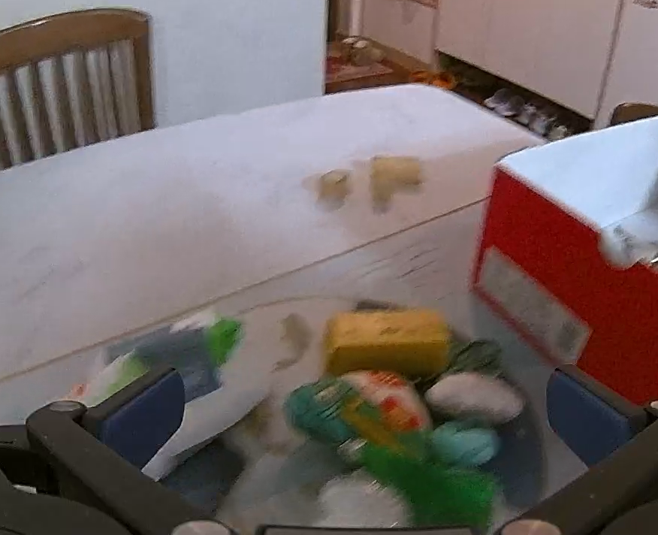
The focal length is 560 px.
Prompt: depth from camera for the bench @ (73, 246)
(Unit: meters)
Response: 0.449 m or so.

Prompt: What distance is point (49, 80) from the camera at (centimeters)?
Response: Its depth is about 106.8 cm.

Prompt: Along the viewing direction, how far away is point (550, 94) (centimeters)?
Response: The depth is 223.4 cm.

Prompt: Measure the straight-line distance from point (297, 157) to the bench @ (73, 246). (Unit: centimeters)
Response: About 24.6 cm.

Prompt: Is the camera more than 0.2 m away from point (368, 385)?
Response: yes

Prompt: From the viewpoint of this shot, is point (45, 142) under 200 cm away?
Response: yes

